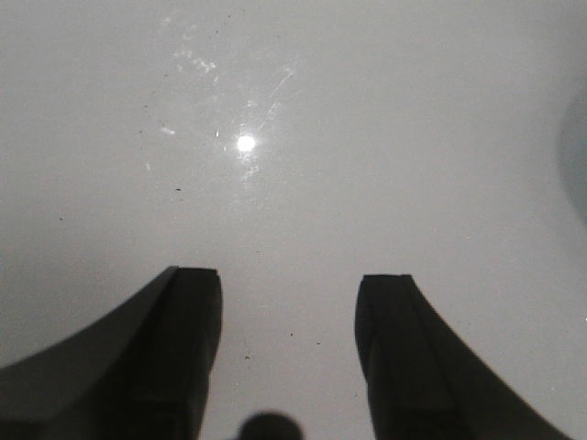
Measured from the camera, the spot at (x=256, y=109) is 31.6 centimeters away.
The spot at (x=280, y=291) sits 26.6 centimeters from the camera.
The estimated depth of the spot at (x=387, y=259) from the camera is 27.4 centimeters.
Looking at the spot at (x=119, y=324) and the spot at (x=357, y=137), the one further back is the spot at (x=357, y=137).
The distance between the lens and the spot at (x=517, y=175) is 29.6 centimeters.
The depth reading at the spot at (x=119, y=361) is 7.4 centimeters.
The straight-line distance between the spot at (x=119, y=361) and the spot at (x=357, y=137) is 25.4 centimeters.
